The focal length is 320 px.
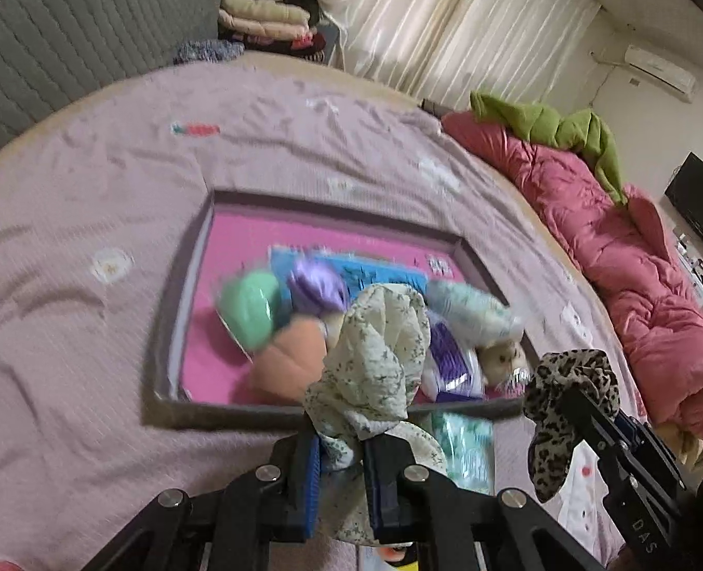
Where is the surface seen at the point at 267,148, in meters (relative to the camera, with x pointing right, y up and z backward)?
(-0.117, 0.198, -0.416)

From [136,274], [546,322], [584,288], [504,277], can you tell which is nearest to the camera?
[136,274]

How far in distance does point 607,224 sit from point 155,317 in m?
1.023

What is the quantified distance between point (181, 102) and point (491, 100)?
2.933 feet

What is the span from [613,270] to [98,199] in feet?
3.199

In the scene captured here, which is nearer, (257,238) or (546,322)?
(257,238)

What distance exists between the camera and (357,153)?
1.668ft

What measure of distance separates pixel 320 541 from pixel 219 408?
3.65 inches

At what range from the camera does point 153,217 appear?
0.254 m

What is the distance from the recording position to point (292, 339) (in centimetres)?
16.1

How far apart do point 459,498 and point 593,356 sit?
0.517ft

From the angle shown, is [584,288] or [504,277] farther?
[584,288]

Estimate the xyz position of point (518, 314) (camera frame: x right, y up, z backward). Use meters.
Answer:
(0.210, -0.030, -0.361)

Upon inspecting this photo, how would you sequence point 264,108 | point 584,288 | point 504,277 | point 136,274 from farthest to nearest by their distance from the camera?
point 584,288 > point 264,108 > point 504,277 > point 136,274

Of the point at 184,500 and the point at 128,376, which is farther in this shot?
the point at 128,376

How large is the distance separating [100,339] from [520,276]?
50.0 centimetres

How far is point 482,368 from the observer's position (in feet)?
0.799

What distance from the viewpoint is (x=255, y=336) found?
7.05 inches

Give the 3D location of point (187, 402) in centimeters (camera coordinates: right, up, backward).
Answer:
(-8.0, -5.5, -13.2)

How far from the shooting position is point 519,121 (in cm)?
84.4

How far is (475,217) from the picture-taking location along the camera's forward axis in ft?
1.655

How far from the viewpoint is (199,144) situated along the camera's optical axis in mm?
375

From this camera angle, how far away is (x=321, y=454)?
9.0 cm
